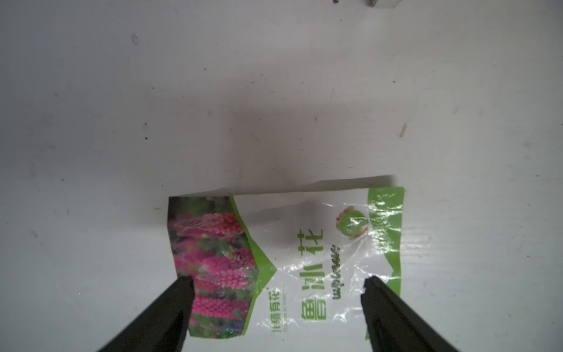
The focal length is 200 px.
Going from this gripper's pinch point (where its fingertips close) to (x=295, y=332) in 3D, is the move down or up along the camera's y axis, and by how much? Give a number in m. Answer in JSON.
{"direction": "down", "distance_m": 0.053}

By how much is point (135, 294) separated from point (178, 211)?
73 millimetres

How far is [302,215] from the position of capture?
126 mm

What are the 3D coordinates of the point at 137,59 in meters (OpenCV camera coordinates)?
(-0.084, -0.063, 0.119)

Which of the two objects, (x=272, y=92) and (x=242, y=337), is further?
(x=242, y=337)

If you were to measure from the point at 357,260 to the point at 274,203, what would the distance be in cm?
6.3

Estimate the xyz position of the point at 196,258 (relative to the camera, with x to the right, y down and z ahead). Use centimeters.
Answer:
(-5.6, 5.5, 13.6)

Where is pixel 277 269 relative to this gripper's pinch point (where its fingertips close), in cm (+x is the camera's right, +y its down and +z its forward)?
(-0.1, 1.0, 3.6)

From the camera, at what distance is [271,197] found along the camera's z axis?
12.7 centimetres

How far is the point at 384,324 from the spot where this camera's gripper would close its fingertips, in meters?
0.046

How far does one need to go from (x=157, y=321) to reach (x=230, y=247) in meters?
0.066

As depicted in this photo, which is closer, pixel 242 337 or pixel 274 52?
pixel 274 52

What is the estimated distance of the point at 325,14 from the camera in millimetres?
107

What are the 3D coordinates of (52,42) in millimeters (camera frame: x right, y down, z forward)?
(-139, -75, 121)

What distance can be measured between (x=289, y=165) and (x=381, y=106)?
0.200 feet

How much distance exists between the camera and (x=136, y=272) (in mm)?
142

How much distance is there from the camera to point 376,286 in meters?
0.084

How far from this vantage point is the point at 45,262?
0.146 metres

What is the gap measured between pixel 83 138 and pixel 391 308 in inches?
7.52

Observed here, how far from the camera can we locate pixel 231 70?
116 mm

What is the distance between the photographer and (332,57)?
11.1cm

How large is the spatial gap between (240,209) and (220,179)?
22 mm

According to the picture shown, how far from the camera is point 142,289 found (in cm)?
14.4

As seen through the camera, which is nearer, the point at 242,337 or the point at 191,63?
the point at 191,63

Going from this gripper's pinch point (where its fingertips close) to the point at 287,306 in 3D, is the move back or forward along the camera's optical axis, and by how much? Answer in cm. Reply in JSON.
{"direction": "forward", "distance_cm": 3.9}
